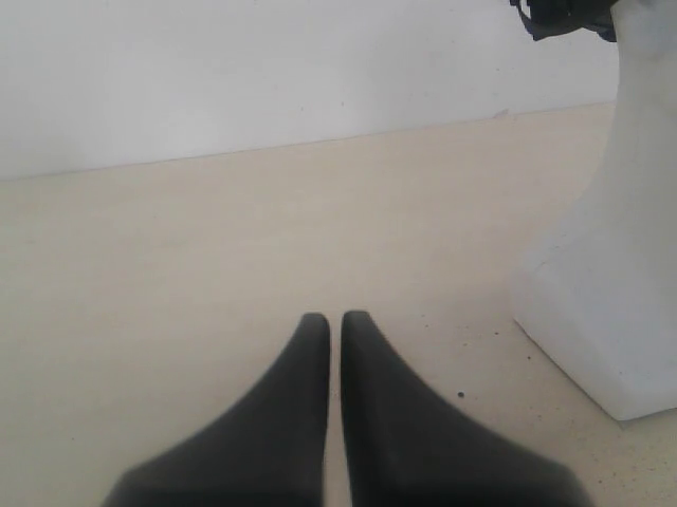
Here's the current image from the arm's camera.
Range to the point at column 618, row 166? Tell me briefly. Looking through the camera, the point at column 618, row 166 is about 28.5 cm away.
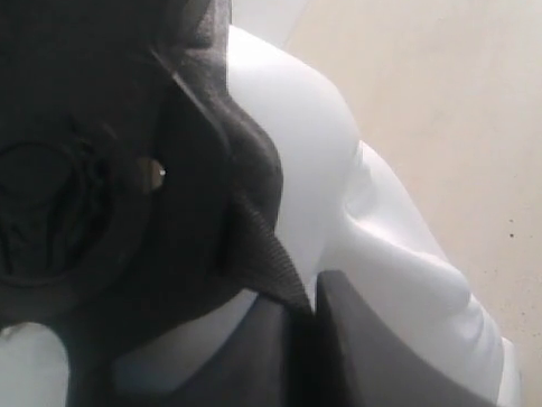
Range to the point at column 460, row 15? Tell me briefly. Looking through the camera, the point at column 460, row 15 is about 66.6 cm away.
